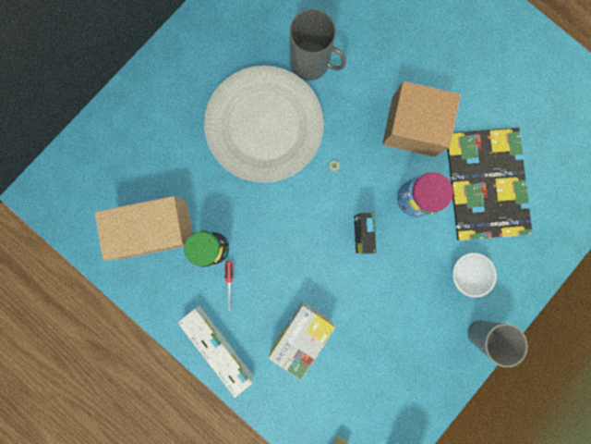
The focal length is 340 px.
The photo places point (460, 343) at a depth of 73.5 cm.
The mug at (313, 38) sits 75.4 cm from the camera.
Of point (368, 95) and the box at (301, 340), the one in front from the camera's view is the box at (301, 340).
The z-distance from the camera to the plate at (263, 124) is 75.5 cm.
Measured from the camera, the bowl at (474, 275) is 74.1 cm away.
The camera is separated from point (500, 182) by 75.0 cm.
The distance separating the plate at (263, 124) and point (40, 325) is roughly 129.3 cm.
